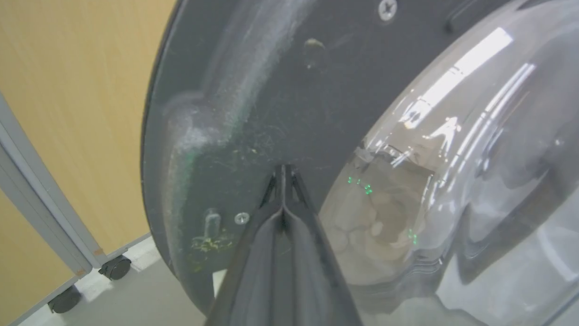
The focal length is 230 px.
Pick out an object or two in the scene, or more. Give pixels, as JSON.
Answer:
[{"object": "glass", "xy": [461, 175]}]

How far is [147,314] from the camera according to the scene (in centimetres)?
54.4

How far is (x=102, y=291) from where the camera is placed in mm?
574

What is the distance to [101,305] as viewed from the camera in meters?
0.551

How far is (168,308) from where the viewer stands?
0.560 meters

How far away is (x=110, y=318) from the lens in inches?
20.86
